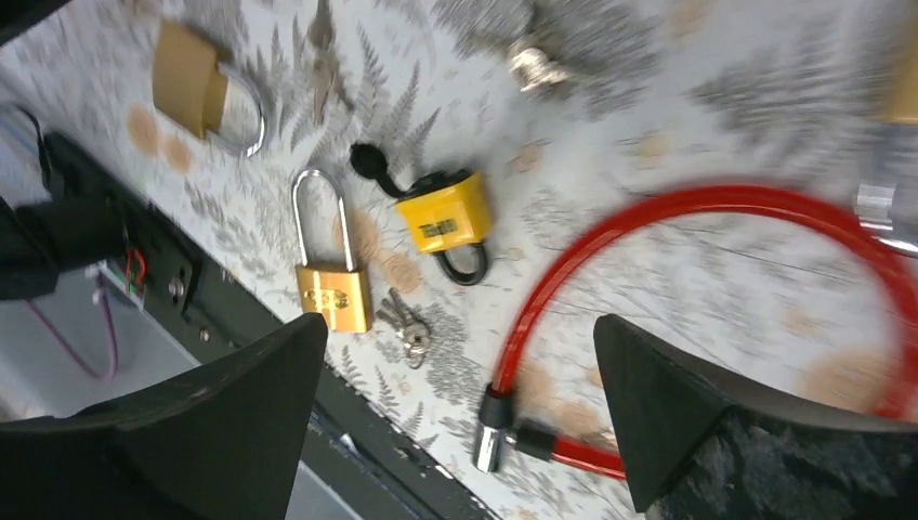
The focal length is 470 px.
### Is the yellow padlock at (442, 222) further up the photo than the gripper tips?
yes

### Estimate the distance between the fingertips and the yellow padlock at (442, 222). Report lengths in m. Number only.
0.116

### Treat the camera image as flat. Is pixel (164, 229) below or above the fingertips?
above

